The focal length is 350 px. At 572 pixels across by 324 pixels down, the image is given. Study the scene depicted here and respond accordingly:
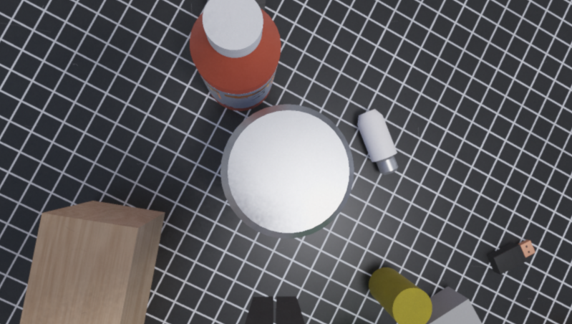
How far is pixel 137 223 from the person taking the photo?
23.2 centimetres

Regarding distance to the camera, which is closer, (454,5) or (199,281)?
(199,281)

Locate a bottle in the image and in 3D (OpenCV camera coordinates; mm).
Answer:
(235, 50), at (-25, -56, 175)

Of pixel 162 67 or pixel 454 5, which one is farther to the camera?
pixel 454 5

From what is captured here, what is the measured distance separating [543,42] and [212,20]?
1.038ft

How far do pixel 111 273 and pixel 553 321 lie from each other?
378 mm

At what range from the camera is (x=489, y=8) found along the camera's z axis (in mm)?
320

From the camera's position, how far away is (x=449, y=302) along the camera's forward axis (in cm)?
29.3

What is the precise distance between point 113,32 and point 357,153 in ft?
0.74

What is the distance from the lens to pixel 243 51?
0.18 meters

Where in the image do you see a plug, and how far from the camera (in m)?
(378, 141), 0.286 m

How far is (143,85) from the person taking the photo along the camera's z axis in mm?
288

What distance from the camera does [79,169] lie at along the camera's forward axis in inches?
11.11

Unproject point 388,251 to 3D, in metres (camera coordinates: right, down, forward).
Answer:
(0.090, 0.078, 0.309)

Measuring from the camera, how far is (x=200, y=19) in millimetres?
202

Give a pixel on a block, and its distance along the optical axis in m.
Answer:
(92, 268), 0.216 m

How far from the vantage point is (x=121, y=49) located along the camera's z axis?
0.29m

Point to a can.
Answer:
(287,171)

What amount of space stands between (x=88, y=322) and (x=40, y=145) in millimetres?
148

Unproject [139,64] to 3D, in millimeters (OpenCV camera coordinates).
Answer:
(-120, -80, 287)

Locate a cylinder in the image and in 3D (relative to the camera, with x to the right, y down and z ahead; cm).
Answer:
(400, 298), at (8.3, 9.9, 25.7)

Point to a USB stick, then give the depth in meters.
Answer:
[510,256], 0.311 meters
